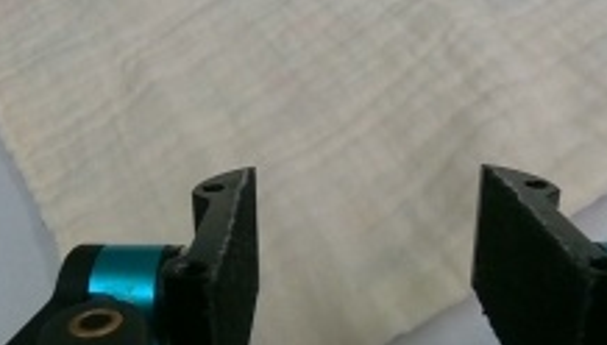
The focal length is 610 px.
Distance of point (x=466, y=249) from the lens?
I'd say 14cm.
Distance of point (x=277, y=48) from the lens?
I'd say 19cm.
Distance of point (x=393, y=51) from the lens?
I'd say 18cm.
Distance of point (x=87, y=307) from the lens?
I'd say 7cm.
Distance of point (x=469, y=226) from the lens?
I'd say 14cm.
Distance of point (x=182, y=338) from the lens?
I'd say 7cm.
